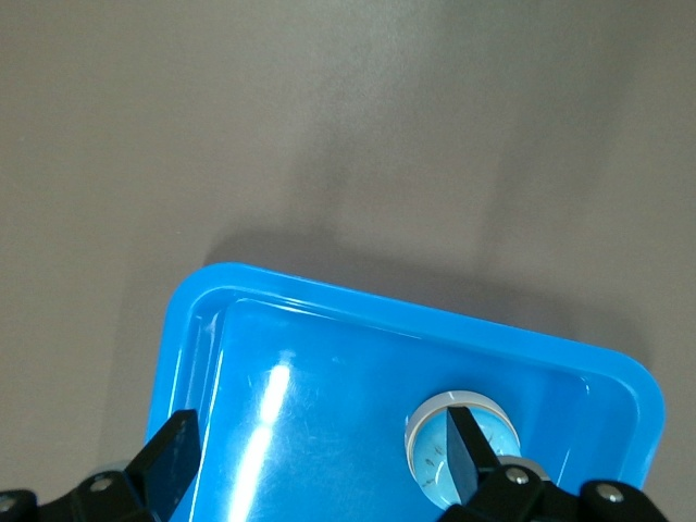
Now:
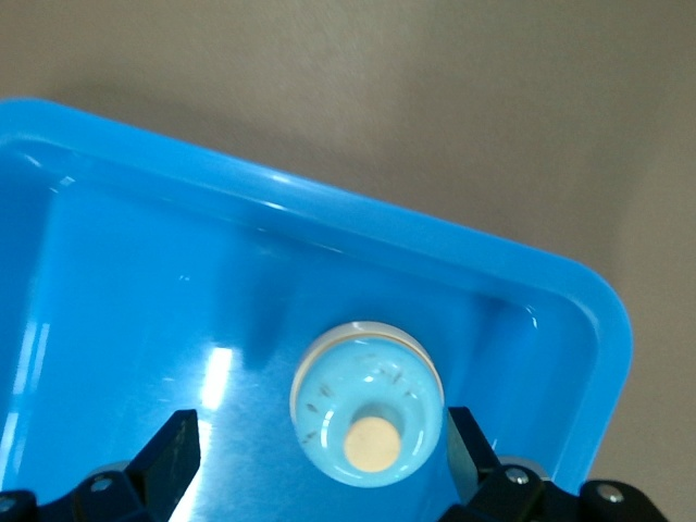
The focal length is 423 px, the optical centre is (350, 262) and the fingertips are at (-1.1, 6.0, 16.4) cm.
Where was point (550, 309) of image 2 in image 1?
[598, 383]
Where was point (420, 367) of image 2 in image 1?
[501, 425]
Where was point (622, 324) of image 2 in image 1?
[655, 394]
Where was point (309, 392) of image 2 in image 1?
[426, 450]
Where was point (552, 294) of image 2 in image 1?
[601, 376]
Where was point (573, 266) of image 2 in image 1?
[615, 356]
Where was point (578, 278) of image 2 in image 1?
[619, 364]
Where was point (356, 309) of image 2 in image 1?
[451, 381]
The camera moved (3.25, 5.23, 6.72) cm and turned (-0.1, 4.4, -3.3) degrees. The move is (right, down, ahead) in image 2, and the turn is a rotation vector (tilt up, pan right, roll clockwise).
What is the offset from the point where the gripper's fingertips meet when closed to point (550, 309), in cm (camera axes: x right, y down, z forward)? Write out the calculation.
Same point in image 1: (598, 383)
Lens distortion: small
Corrected for the turn = (598, 383) rotated by (0.1, -4.4, 3.3) degrees = (549, 390)
Disparity in y = 390 − 309 = 81 px
Pixels from centre = 390 − 262 = 128 px
Depth = (focal length × move down − pixels from centre × move ahead) ÷ disparity = (423 × 5.23 − 128 × 6.72) ÷ 81 = (2212.29 − 860.16) ÷ 81 = 1352.13 ÷ 81 = 16.7 cm
Right of the camera = (x − centre x) × depth ÷ focal length = (550 − 350) × 16.7 ÷ 423 = 7.9 cm
Down from the camera = (y − centre y) × depth ÷ focal length = (309 − 262) × 16.7 ÷ 423 = 1.9 cm
From the fingertips = (right, down, depth) − fingertips = (7.9, 1.9, 16.7) − (-1.1, 6.0, 16.4) = (9.0, -4.1, 0.3) cm
Between the fingers? no
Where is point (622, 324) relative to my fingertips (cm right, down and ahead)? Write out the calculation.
Same point in image 1: (655, 394)
Lens distortion: small
Corrected for the turn = (655, 394) rotated by (0.1, -4.4, 3.3) degrees = (600, 402)
Disparity in y = 402 − 324 = 78 px
Pixels from centre = 402 − 262 = 140 px
Depth = (focal length × move down − pixels from centre × move ahead) ÷ disparity = (423 × 5.23 − 140 × 6.72) ÷ 78 = (2212.29 − 940.8) ÷ 78 = 1271.49 ÷ 78 = 16.3 cm
Right of the camera = (x − centre x) × depth ÷ focal length = (622 − 350) × 16.3 ÷ 423 = 10.5 cm
Down from the camera = (y − centre y) × depth ÷ focal length = (324 − 262) × 16.3 ÷ 423 = 2.4 cm
From the fingertips = (right, down, depth) − fingertips = (10.5, 2.4, 16.3) − (-1.1, 6.0, 16.4) = (11.6, -3.6, -0.1) cm
Between the fingers? no
